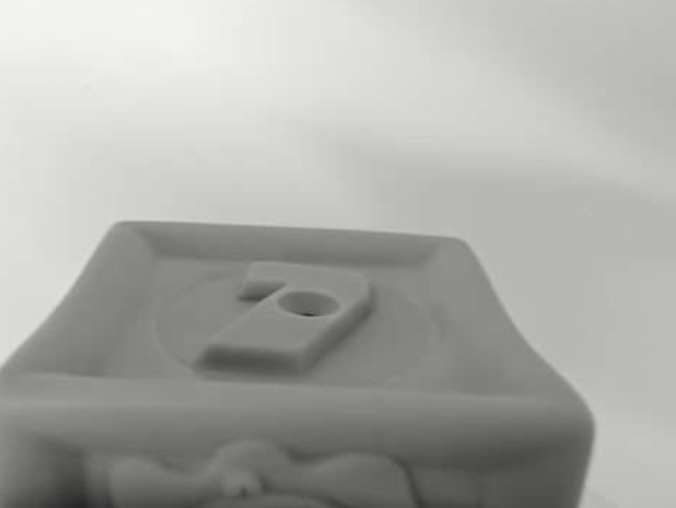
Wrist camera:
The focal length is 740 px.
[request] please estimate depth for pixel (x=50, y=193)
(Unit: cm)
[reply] 19.8 centimetres
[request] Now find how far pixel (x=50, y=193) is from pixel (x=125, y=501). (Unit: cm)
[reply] 14.2 centimetres
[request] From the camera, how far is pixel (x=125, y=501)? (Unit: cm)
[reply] 7.4 centimetres
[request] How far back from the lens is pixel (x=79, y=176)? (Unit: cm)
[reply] 19.7 centimetres
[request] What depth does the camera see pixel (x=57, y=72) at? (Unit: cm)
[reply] 18.9 centimetres
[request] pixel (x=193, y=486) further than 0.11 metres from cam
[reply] no
